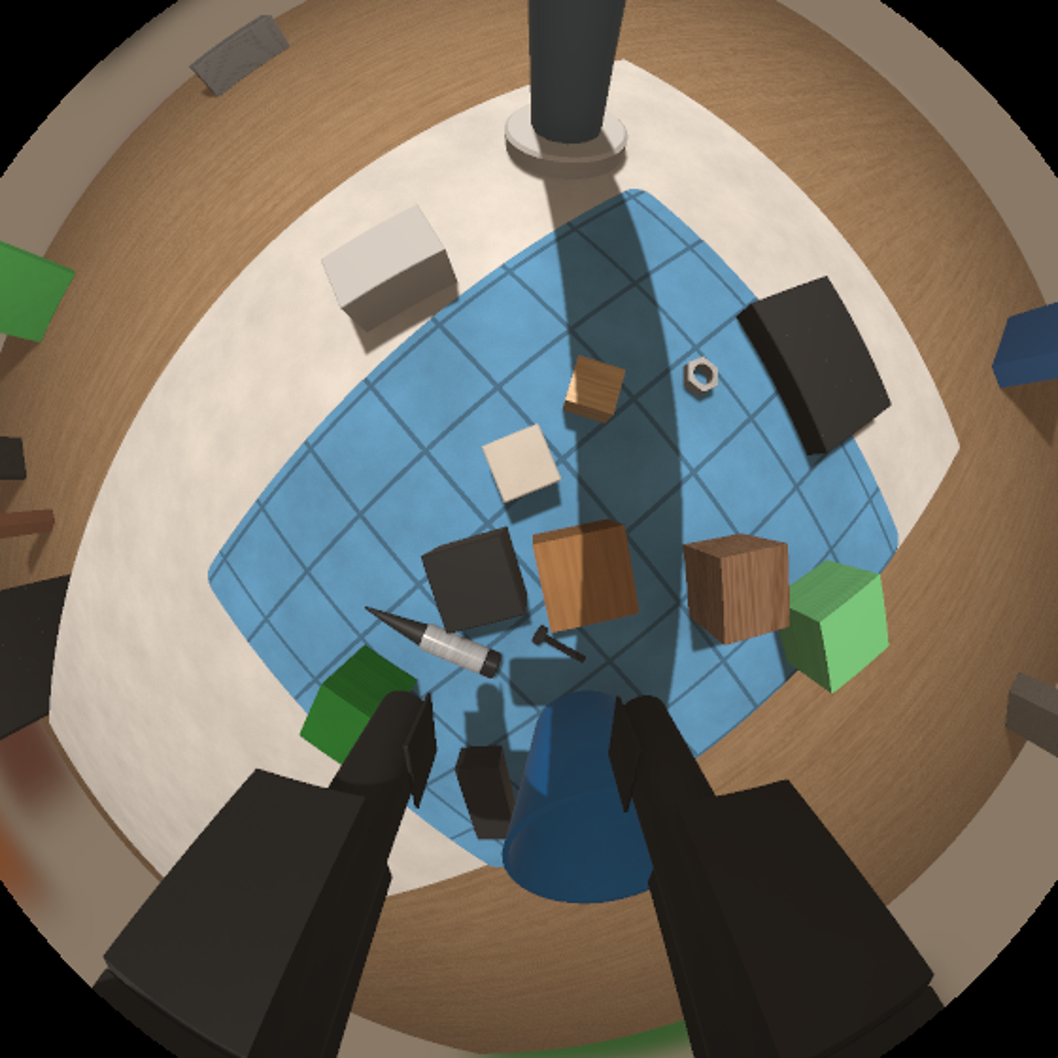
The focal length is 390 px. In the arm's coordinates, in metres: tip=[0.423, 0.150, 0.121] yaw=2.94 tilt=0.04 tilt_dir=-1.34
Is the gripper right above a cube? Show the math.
Cube: at (522, 463)
Where the gripper would land: (530, 602)
Gap right in the picture: about -0.005 m
Gap up in the picture: about 0.078 m
Picture right, in the arm's axes = (cos(yaw), sin(yaw)) = (cos(2.94), sin(2.94)) = (-0.980, 0.200)
Picture up, in the arm's axes = (-sin(yaw), cos(yaw)) = (-0.200, -0.980)
Move = gap right * picture right + gap up * picture up = -0.005 * (-0.980, 0.200) + 0.078 * (-0.200, -0.980) = (-0.011, -0.077) m
Goal = tip + move = (0.423, 0.150) + (-0.011, -0.077) = (0.412, 0.073) m
Distance to move = sqrt((-0.011)^2 + (-0.077)^2) = 0.078 m
Lined up (within 0.02 m)? 0.078 >= 0.02, so no
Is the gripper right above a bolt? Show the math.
Bolt: at (556, 643)
Where the gripper would land: (530, 602)
Gap right in the picture: about 0.016 m
Gap up in the picture: about -0.022 m
Picture right, in the arm's axes = (cos(yaw), sin(yaw)) = (cos(2.94), sin(2.94)) = (-0.980, 0.200)
Picture up, in the arm's axes = (-sin(yaw), cos(yaw)) = (-0.200, -0.980)
Move = gap right * picture right + gap up * picture up = 0.016 * (-0.980, 0.200) + (-0.022) * (-0.200, -0.980) = (-0.011, 0.025) m
Goal = tip + move = (0.423, 0.150) + (-0.011, 0.025) = (0.412, 0.175) m
Distance to move = sqrt((-0.011)^2 + 0.025^2) = 0.027 m
Lined up (within 0.02 m)? 0.027 >= 0.02, so no
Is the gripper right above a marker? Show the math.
Marker: at (444, 645)
Where the gripper would land: (530, 602)
Gap right in the picture: about -0.047 m
Gap up in the picture: about -0.023 m
Picture right, in the arm's axes = (cos(yaw), sin(yaw)) = (cos(2.94), sin(2.94)) = (-0.980, 0.200)
Picture up, in the arm's axes = (-sin(yaw), cos(yaw)) = (-0.200, -0.980)
Move = gap right * picture right + gap up * picture up = -0.047 * (-0.980, 0.200) + (-0.023) * (-0.200, -0.980) = (0.051, 0.013) m
Goal = tip + move = (0.423, 0.150) + (0.051, 0.013) = (0.474, 0.163) m
Distance to move = sqrt(0.051^2 + 0.013^2) = 0.053 m
Lined up (within 0.02 m)? 0.053 >= 0.02, so no
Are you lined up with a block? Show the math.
Block: at (477, 580)
Where the gripper would land: (530, 602)
Gap right in the picture: about -0.025 m
Gap up in the picture: about 0.021 m
Picture right, in the arm's axes = (cos(yaw), sin(yaw)) = (cos(2.94), sin(2.94)) = (-0.980, 0.200)
Picture up, in the arm's axes = (-sin(yaw), cos(yaw)) = (-0.200, -0.980)
Move = gap right * picture right + gap up * picture up = -0.025 * (-0.980, 0.200) + 0.021 * (-0.200, -0.980) = (0.020, -0.026) m
Goal = tip + move = (0.423, 0.150) + (0.020, -0.026) = (0.443, 0.124) m
Distance to move = sqrt(0.020^2 + (-0.026)^2) = 0.033 m
Lined up (within 0.02 m)? 0.033 >= 0.02, so no
